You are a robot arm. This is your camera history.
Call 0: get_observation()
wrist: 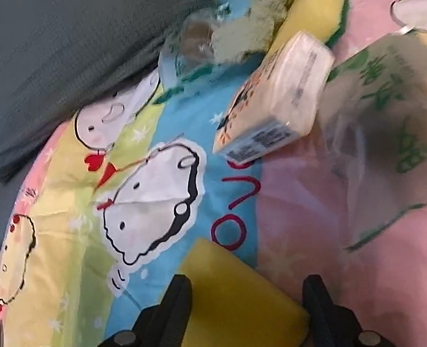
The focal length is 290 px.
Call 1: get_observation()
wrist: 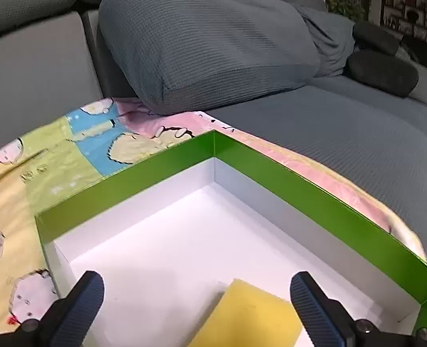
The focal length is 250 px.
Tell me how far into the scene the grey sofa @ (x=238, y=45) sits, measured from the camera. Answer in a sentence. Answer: The camera is separated from the grey sofa @ (x=238, y=45) by 53 centimeters.
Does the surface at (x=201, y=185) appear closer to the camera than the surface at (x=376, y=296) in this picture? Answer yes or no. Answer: No
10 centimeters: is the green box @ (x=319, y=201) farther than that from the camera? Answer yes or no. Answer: Yes
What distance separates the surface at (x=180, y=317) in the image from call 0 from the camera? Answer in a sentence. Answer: The surface at (x=180, y=317) in the image from call 0 appears at a camera distance of 9 centimeters.
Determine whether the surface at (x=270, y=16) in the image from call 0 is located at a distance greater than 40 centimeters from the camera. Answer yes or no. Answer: No
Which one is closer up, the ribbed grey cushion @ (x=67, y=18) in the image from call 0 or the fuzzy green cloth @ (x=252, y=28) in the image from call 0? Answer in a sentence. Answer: Weighing the ribbed grey cushion @ (x=67, y=18) in the image from call 0 against the fuzzy green cloth @ (x=252, y=28) in the image from call 0 for camera distance, the nearer is the fuzzy green cloth.
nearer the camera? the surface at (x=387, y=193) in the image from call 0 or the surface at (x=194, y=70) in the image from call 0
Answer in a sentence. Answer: Between the surface at (x=387, y=193) in the image from call 0 and the surface at (x=194, y=70) in the image from call 0, the lens is nearest to the surface at (x=387, y=193) in the image from call 0.
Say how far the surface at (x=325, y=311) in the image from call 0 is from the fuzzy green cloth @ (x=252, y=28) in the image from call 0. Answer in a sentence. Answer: The segment joining the surface at (x=325, y=311) in the image from call 0 and the fuzzy green cloth @ (x=252, y=28) in the image from call 0 has a length of 16 centimeters.
